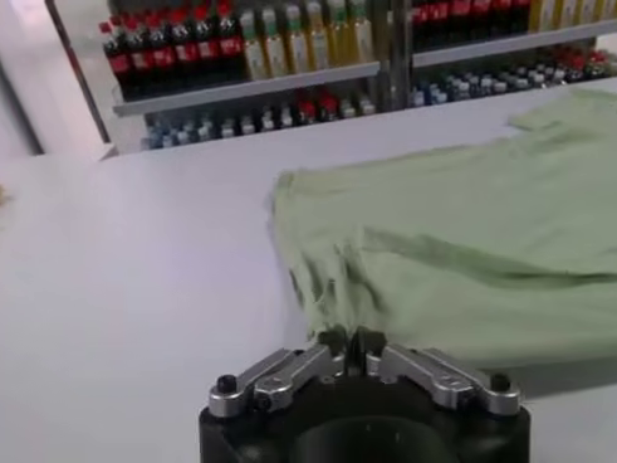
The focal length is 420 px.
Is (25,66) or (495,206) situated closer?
(495,206)

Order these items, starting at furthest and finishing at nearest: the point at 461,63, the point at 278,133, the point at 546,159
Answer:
the point at 461,63 > the point at 278,133 > the point at 546,159

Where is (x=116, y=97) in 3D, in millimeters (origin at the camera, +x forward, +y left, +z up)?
(1406, 639, 445)

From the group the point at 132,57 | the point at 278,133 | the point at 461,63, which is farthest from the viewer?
the point at 461,63

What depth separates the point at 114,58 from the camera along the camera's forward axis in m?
1.337

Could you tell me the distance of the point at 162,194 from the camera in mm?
516

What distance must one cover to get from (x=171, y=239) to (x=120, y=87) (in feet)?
3.962

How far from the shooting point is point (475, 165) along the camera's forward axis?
0.434 metres

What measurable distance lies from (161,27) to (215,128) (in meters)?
0.364

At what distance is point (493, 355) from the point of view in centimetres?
24.1

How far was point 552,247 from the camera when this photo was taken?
0.304 metres

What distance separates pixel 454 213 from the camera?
14.41 inches

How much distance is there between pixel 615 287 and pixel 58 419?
36.7 centimetres

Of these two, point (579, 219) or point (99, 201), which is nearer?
point (579, 219)

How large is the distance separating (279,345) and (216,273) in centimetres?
10.7

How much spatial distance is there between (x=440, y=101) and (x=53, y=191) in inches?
50.36

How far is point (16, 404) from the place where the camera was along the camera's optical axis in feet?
0.885

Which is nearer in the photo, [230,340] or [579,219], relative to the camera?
[230,340]

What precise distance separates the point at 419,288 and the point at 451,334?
3.8cm

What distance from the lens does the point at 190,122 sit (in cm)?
156.4

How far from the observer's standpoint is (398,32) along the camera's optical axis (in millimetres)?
1245

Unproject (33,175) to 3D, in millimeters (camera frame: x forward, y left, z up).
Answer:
(644, 418, 85)

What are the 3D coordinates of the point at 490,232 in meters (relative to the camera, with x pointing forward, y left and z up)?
(0.333, -0.149, -0.001)
